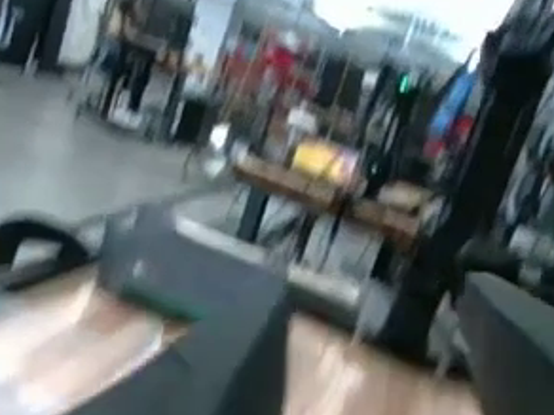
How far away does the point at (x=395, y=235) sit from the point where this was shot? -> Looks like 1.769 m.
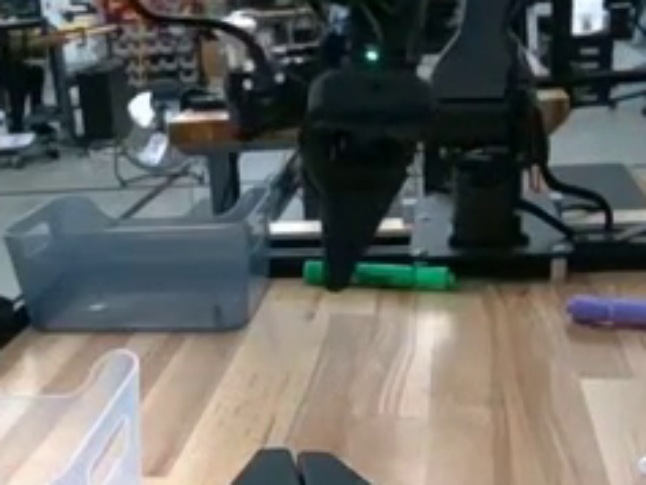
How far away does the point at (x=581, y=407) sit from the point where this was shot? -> Looks like 0.520 m.
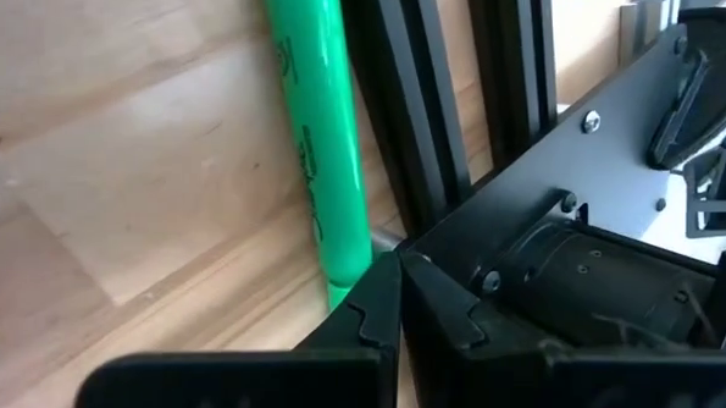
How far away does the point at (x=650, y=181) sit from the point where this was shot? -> Looks like 0.235 m.
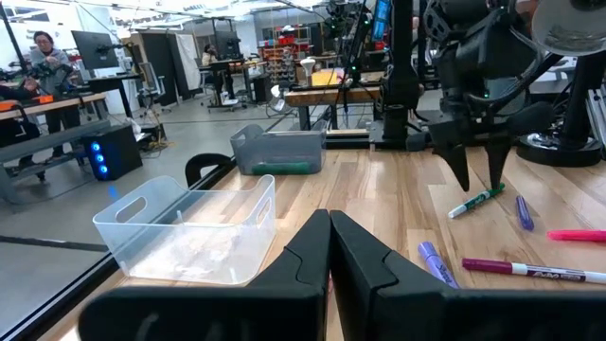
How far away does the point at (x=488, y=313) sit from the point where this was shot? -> Looks like 0.036 m.
